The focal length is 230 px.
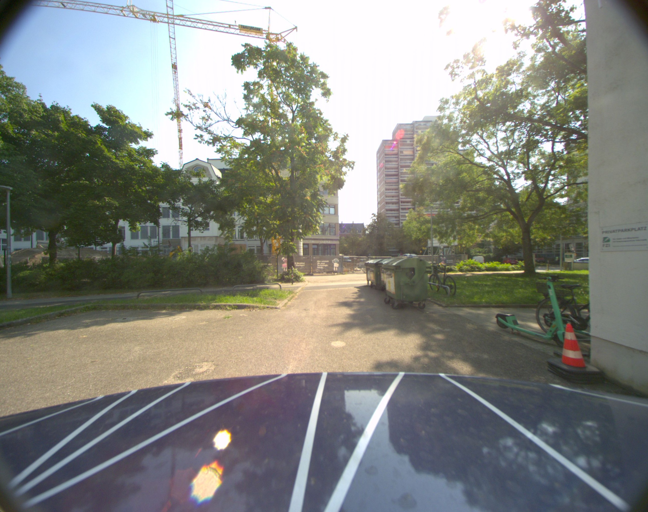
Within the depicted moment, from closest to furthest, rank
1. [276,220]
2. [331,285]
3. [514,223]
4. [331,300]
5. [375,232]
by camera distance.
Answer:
[331,300], [276,220], [331,285], [514,223], [375,232]

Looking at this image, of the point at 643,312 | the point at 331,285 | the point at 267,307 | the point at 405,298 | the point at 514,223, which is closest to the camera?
the point at 643,312

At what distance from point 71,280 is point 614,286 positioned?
17.6 meters

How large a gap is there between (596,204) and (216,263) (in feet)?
44.0

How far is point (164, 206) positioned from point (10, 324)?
9296 mm

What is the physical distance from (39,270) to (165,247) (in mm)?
39800

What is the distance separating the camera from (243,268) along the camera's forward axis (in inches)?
514

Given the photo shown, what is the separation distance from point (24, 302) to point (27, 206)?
182 inches

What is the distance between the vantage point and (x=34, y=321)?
5682 mm

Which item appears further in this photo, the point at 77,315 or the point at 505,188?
the point at 505,188

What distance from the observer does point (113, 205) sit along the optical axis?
11.3 metres

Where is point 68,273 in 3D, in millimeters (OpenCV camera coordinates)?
(-12556, 717, 11114)

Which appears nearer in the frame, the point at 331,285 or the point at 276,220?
the point at 276,220

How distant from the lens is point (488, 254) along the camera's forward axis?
173ft

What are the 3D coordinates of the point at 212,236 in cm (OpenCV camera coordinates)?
(-2128, -418, 4283)

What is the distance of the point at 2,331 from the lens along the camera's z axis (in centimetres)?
499

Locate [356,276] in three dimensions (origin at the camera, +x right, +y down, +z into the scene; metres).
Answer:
(2.96, 1.65, 21.50)

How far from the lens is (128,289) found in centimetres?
1133

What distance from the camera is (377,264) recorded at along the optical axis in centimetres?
1064

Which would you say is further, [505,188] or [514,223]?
[514,223]

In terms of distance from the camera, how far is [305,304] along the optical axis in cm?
806

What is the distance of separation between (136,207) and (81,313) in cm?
782

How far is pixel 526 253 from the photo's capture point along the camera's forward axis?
14868 millimetres
